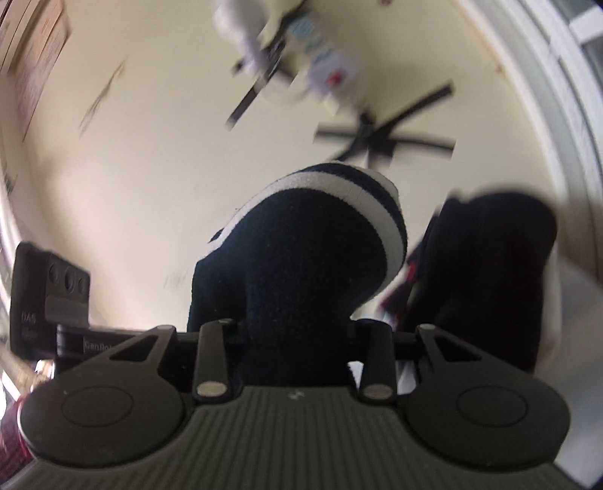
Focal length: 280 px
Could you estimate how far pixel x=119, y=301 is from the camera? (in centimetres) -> 67.7
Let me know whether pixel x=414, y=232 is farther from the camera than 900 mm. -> no
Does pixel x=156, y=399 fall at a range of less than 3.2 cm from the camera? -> no
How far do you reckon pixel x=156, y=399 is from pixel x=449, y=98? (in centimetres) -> 42.3
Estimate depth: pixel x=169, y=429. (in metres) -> 0.041
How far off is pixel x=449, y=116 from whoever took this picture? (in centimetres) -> 31.4
